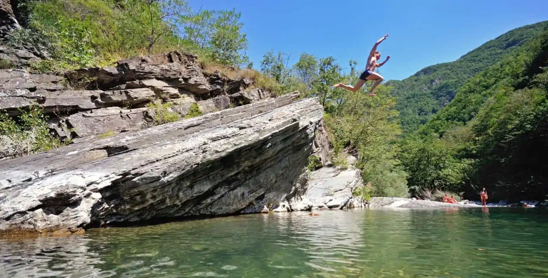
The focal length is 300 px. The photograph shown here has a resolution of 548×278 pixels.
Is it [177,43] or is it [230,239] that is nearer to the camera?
[230,239]

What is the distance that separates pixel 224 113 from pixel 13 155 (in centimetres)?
877

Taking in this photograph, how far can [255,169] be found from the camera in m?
14.9

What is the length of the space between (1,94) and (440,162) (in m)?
51.3

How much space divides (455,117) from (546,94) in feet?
154

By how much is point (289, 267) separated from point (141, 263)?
8.10 feet

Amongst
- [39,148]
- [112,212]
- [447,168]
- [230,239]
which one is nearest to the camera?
[230,239]

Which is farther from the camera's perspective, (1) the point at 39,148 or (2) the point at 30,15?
(2) the point at 30,15

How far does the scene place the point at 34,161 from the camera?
385 inches

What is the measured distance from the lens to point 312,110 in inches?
663

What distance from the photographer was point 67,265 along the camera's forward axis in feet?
15.6

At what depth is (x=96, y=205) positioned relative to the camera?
30.7 ft

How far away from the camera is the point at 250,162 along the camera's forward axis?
1397 centimetres

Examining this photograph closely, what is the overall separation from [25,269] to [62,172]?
17.5 ft

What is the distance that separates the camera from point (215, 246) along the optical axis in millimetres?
6359

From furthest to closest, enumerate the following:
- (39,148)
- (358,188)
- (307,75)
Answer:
1. (307,75)
2. (358,188)
3. (39,148)

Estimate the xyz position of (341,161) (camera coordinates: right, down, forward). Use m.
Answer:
(5.67, 1.87, 24.98)

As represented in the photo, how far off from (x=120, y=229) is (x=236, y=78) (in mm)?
13665

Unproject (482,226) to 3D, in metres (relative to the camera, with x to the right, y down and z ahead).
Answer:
(7.32, 3.07, 10.36)

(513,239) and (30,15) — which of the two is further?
(30,15)

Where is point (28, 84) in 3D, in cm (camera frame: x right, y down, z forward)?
(-1164, -259, 1402)

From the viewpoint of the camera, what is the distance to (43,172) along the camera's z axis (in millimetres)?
9070

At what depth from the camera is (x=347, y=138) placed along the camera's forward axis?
102 feet
